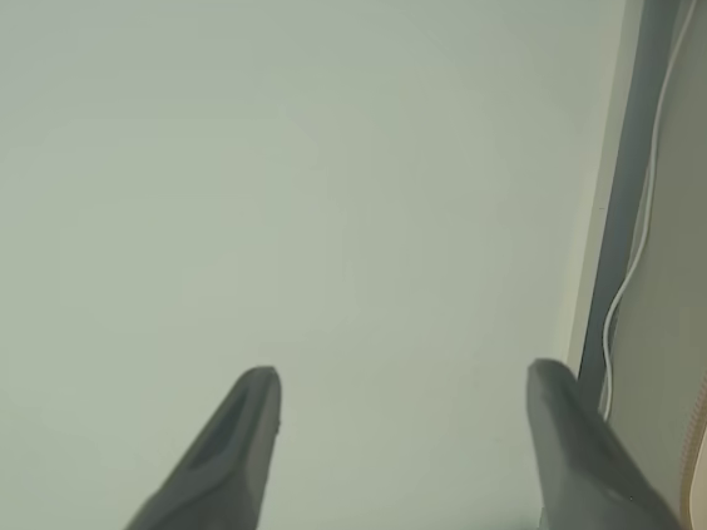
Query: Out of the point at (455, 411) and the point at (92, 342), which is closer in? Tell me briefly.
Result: The point at (92, 342), I think.
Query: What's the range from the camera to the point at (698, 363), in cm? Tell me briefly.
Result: It's about 69.2cm away.
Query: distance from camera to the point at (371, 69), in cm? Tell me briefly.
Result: The depth is 67.9cm.
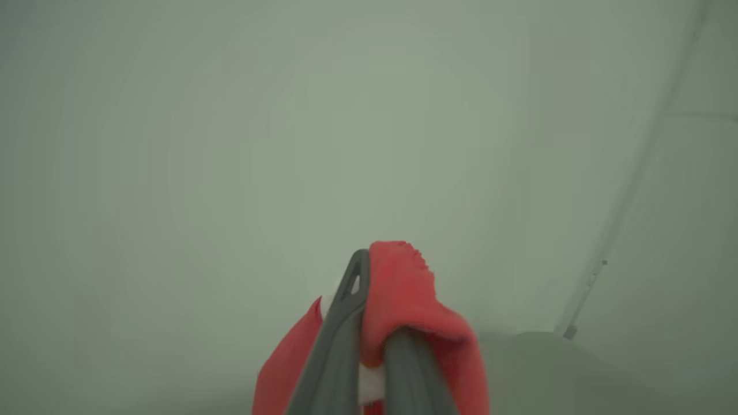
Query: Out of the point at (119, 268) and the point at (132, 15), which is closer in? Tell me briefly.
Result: The point at (132, 15), I think.
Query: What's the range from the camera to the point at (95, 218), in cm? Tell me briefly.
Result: It's about 31.1cm away.
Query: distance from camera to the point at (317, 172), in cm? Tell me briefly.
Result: The depth is 40.6cm.
